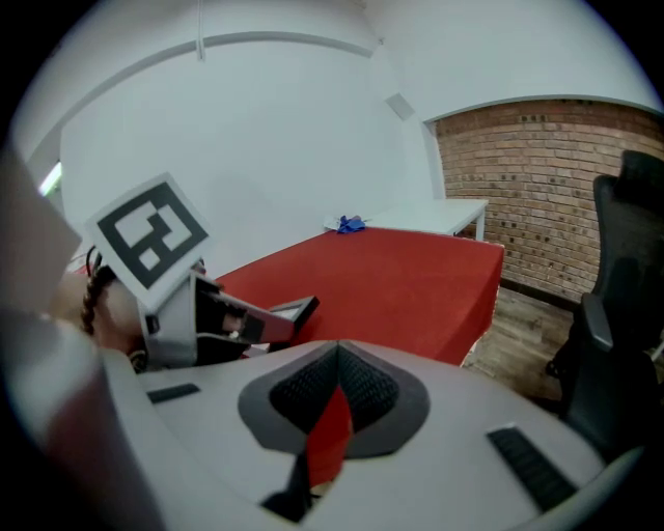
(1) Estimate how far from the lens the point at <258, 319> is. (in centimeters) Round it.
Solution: ~13 cm.
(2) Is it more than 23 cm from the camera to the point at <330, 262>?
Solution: Yes.
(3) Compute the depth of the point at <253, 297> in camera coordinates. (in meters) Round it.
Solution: ~0.41 m.
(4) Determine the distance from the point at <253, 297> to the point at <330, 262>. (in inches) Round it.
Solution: ~10 in.
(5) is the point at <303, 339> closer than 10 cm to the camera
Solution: No.
